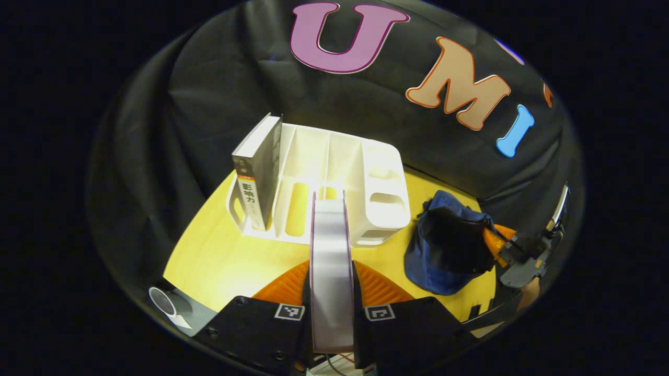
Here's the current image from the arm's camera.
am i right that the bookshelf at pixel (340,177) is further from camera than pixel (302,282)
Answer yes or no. Yes.
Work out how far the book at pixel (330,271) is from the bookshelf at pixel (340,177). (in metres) 0.384 metres.
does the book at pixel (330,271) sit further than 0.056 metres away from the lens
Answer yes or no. Yes.
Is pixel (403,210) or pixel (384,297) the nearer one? Pixel (384,297).
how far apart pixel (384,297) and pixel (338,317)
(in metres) 0.034 metres.
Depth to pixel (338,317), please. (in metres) 0.079 metres.
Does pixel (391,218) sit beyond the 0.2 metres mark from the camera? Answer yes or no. Yes.
